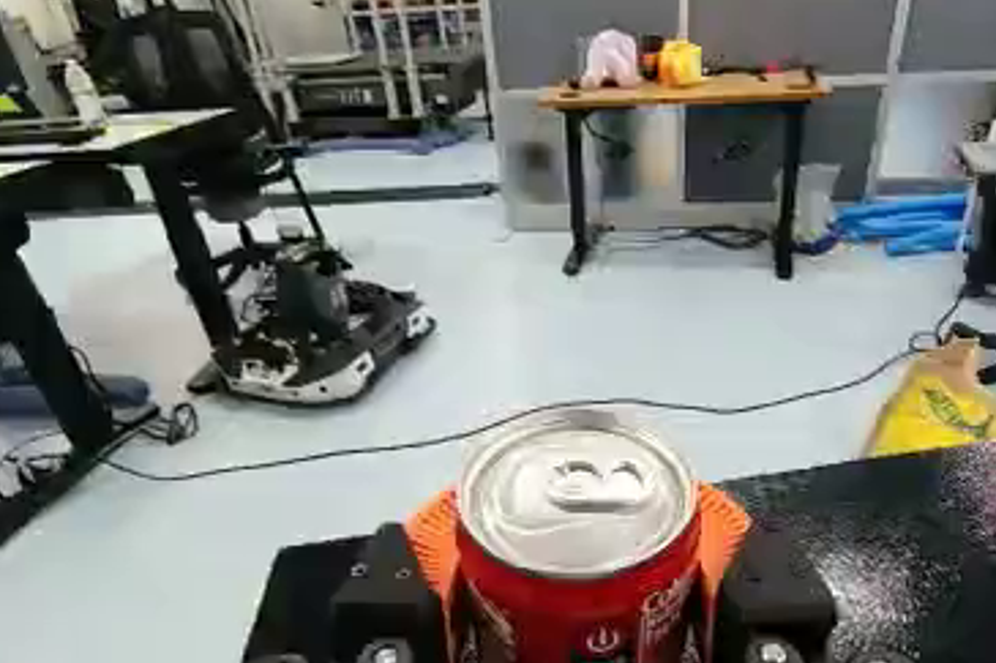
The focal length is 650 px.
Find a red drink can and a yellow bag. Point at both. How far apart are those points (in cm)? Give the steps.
Red drink can: pixel (577, 503), depth ~ 15.1 cm
Yellow bag: pixel (940, 407), depth ~ 144.8 cm
Difference in the image plane ~ 81.2 cm
Depth difference = 144.8 - 15.1 = 129.7 cm
Distance = sqrt(difference in the image plane**2 + depth difference**2) = sqrt(81.2**2 + 129.7**2) = 153.0 cm
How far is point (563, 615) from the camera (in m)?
0.141
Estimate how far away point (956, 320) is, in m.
2.242
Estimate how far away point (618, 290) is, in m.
2.608
